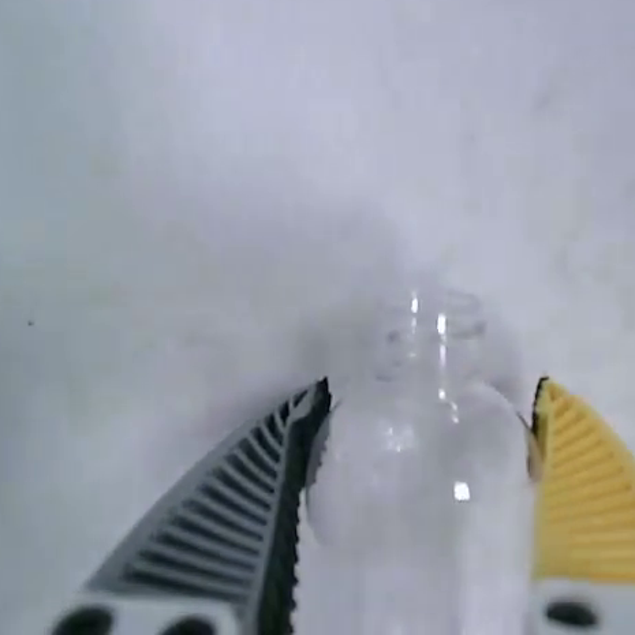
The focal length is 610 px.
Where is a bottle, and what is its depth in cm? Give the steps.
Position in the image: (426, 443)
Opposite edges: (329, 443), (524, 489)
Size in pixels = sqrt((524 - 329)**2 + (489 - 443)**2) = 200 px
Physical size ~ 3.5 cm
Distance = focal length * physical size / size in pixels = 610 * 3.5 / 200 = 10.7 cm
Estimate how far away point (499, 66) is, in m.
0.122
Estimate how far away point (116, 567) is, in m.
0.079
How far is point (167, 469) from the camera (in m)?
0.140
